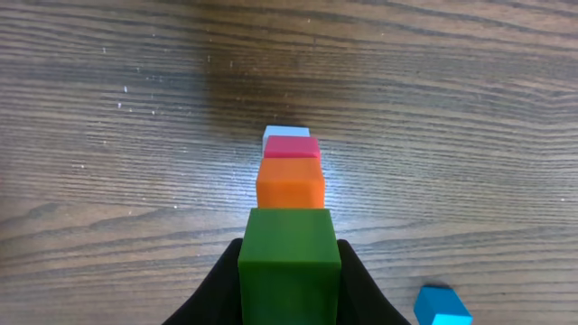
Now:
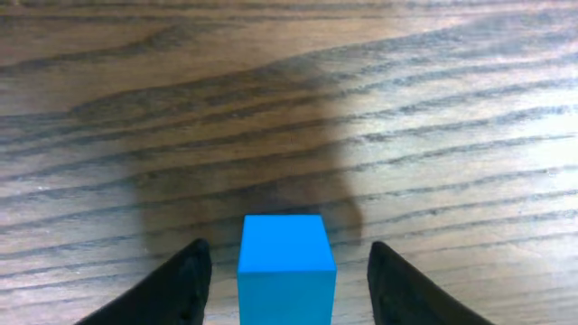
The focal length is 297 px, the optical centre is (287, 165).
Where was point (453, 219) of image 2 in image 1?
[514, 297]
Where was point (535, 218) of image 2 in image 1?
[554, 301]
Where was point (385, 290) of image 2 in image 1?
on the gripper
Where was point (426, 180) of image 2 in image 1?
[505, 279]
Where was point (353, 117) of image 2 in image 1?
[479, 253]
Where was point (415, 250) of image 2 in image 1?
[494, 308]
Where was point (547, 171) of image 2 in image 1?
[561, 282]
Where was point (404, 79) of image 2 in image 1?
[503, 243]
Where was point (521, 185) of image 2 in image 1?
[548, 286]
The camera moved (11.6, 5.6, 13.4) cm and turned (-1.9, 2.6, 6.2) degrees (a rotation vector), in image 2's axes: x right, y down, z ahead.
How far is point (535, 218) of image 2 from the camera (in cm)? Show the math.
Match in image 1: (554, 301)
Lens distortion: small
Without the rotation = (554, 301) rotated by (1.9, -2.6, -6.2) degrees = (539, 257)
Disparity in y = 257 - 218 = 39 px
Pixels from centre = 257 - 165 = 92 px
Depth = (focal length * move down - pixels from centre * move ahead) / disparity = (297 * 5.6 - 92 * 13.4) / 39 = (1663.2 - 1232.8) / 39 = 430.4 / 39 = 11.0 cm
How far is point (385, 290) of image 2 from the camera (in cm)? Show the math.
Match in image 1: it moves with the camera, so can't triangulate
Depth by eye ≈ 7.9 cm
